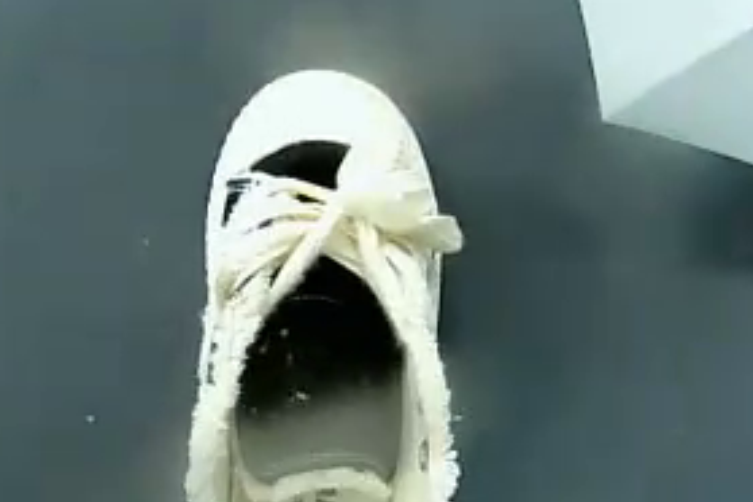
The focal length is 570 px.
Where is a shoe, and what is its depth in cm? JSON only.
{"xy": [357, 341], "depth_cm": 18.7}
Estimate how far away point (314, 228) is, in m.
0.173
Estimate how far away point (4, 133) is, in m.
0.229
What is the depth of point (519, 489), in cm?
27.1
